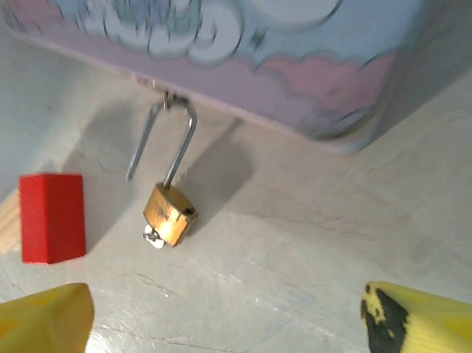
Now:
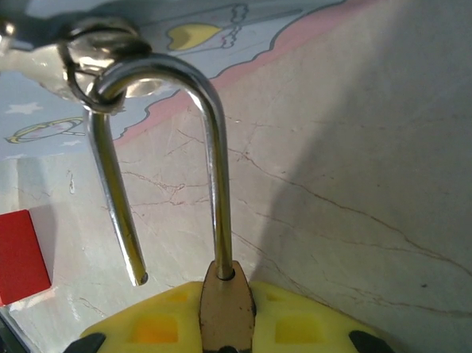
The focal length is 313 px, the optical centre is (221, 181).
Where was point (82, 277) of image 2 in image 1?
[153, 256]
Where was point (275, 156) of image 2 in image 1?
[431, 224]
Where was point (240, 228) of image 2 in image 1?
[383, 258]
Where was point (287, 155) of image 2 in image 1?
[440, 226]
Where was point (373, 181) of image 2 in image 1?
out of view
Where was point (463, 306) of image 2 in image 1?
out of view
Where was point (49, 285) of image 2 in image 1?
[84, 254]
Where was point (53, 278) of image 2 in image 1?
[94, 249]
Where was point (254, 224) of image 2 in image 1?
[397, 258]
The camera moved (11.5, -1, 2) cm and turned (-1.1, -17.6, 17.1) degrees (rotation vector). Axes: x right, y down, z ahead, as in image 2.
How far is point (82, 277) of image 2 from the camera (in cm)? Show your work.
Same point in image 1: (153, 256)
Lens distortion: small
Corrected for the turn = (153, 256) rotated by (1.1, 17.6, -17.1) degrees = (273, 251)
Disparity in x = 273 - 82 = 191 px
Pixels from centre = 273 - 221 = 52 px
Depth = (focal length * move right - pixels from centre * move ahead) / disparity = (313 * 11.5 - 52 * 2) / 191 = (3599.5 - 104) / 191 = 3495.5 / 191 = 18.3 cm
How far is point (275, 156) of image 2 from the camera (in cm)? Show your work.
Same point in image 1: (431, 224)
Lens distortion: small
Corrected for the turn = (431, 224) rotated by (1.1, 17.6, -17.1) degrees = (617, 129)
Disparity in x = 617 - 275 = 342 px
Pixels from centre = 617 - 221 = 396 px
Depth = (focal length * move right - pixels from centre * move ahead) / disparity = (313 * 11.5 - 396 * 2) / 342 = (3599.5 - 792) / 342 = 2807.5 / 342 = 8.2 cm
